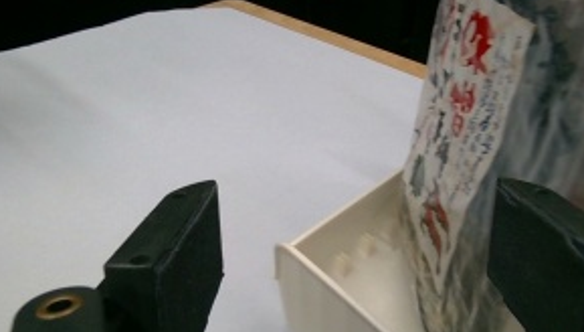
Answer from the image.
Q: Tell me how far into the scene the surface at (388, 29) sits, measured from the camera. (Unit: cm) Leave out the unit.
A: 172.8
Q: Does the camera see the surface at (445, 195) at a greater distance than the surface at (134, 276)? Write 1 for yes and 0 for no.
A: 1
Q: Who's closer to the camera, the surface at (463, 21) or the surface at (399, 15)?
A: surface at (463, 21)
Q: How far does the surface at (435, 278) lie from the point of view of this shot? (Unit: cm) Leave out the unit.
A: 20.1
